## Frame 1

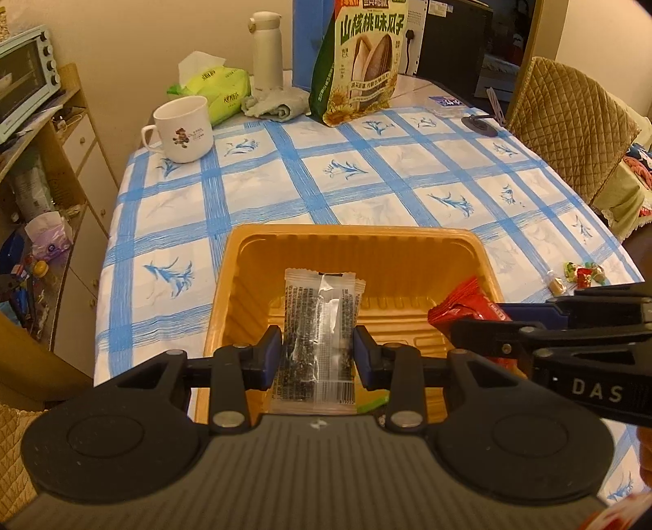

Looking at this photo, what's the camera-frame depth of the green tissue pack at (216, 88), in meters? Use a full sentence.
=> From where the picture was taken, the green tissue pack at (216, 88) is about 0.454 m away.
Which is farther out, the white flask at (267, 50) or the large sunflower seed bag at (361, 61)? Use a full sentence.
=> Of the pair the white flask at (267, 50) and the large sunflower seed bag at (361, 61), the one farther out is the white flask.
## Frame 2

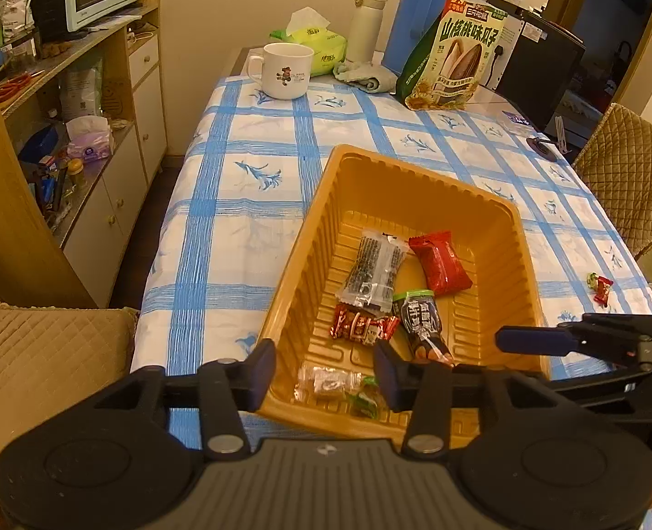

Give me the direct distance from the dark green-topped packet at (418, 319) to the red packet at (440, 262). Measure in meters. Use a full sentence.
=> As the crow flies, the dark green-topped packet at (418, 319) to the red packet at (440, 262) is 0.066 m.
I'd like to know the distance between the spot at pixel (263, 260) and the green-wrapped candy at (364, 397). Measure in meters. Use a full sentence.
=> The segment joining the spot at pixel (263, 260) and the green-wrapped candy at (364, 397) has a length of 0.153 m.
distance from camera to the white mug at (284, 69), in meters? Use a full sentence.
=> The distance from the camera to the white mug at (284, 69) is 0.466 m.
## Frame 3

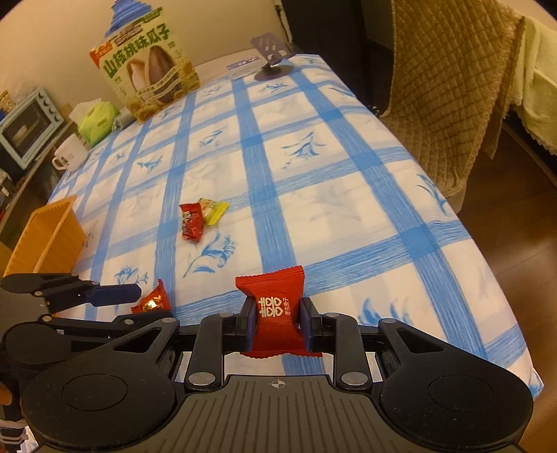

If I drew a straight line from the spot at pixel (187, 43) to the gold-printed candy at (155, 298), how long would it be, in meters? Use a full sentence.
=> The gold-printed candy at (155, 298) lies at a distance from the spot at pixel (187, 43) of about 1.237 m.
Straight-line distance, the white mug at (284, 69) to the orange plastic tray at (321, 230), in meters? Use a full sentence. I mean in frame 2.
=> The estimated distance from the orange plastic tray at (321, 230) to the white mug at (284, 69) is 0.343 m.
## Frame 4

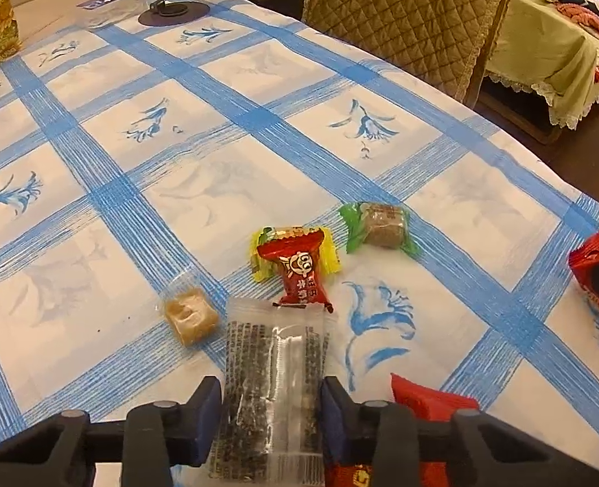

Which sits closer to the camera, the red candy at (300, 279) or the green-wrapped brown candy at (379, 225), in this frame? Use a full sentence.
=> Between the red candy at (300, 279) and the green-wrapped brown candy at (379, 225), the one that comes first in depth is the red candy.
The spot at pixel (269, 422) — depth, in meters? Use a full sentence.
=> Along the camera's viewing axis, the spot at pixel (269, 422) is 0.137 m out.
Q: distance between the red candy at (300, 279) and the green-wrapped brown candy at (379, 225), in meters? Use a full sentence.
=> The straight-line distance between the red candy at (300, 279) and the green-wrapped brown candy at (379, 225) is 0.057 m.
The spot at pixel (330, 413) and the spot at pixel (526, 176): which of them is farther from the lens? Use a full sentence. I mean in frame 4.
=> For the spot at pixel (330, 413) versus the spot at pixel (526, 176), the deeper object is the spot at pixel (526, 176).
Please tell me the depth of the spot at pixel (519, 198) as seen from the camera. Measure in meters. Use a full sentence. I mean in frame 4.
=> The camera's distance to the spot at pixel (519, 198) comes out to 0.267 m.
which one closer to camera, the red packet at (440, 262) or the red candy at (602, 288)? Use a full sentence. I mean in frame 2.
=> When the red packet at (440, 262) and the red candy at (602, 288) are compared by distance to the camera, the closer is the red packet.
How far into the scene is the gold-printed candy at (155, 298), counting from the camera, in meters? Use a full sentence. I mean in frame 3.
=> The gold-printed candy at (155, 298) lies at roughly 0.208 m from the camera.
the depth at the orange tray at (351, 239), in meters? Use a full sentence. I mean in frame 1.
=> From where the picture was taken, the orange tray at (351, 239) is about 0.238 m away.
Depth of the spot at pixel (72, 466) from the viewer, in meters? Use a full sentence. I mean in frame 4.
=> Along the camera's viewing axis, the spot at pixel (72, 466) is 0.066 m out.
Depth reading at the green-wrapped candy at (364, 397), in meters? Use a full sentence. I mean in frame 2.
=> The green-wrapped candy at (364, 397) has a depth from the camera of 0.227 m.
